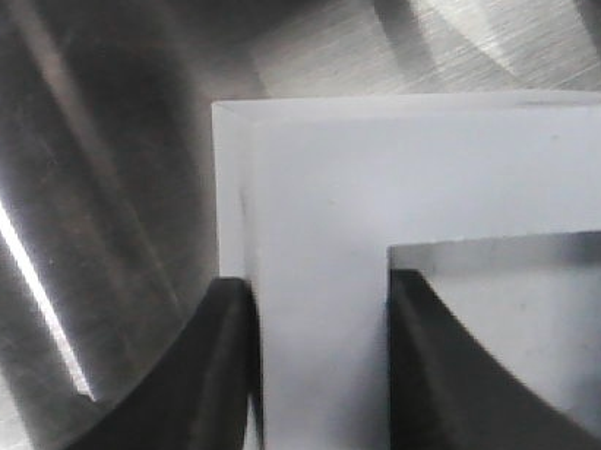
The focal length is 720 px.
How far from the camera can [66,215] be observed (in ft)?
0.668

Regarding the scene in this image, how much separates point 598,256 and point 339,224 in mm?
60

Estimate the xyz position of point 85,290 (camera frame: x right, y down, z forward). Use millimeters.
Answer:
(-65, 19, 224)

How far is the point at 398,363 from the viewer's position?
10.8 centimetres

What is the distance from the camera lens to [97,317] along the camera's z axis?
23.3cm

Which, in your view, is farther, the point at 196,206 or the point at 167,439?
the point at 196,206

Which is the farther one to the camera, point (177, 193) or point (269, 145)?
point (177, 193)

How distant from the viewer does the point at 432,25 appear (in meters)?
0.186

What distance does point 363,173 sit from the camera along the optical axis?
103mm

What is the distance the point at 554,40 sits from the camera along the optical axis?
191 mm

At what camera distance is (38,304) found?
8.80 inches

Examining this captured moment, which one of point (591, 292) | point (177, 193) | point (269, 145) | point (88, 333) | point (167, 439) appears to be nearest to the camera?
point (167, 439)

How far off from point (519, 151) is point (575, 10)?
0.341 feet

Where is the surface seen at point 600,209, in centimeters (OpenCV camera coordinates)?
(4.7, -0.2, 11.3)

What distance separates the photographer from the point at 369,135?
0.334 feet

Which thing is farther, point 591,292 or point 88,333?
point 88,333

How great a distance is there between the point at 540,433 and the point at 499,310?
0.058 metres

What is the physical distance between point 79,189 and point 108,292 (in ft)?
0.140

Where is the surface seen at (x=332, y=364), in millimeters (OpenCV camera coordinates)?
(5, 21, 111)

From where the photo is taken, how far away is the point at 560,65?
19.3 cm

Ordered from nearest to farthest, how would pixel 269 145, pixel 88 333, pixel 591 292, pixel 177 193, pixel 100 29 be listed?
pixel 269 145
pixel 591 292
pixel 100 29
pixel 177 193
pixel 88 333

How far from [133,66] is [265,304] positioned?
94 millimetres

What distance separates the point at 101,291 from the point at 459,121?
152mm
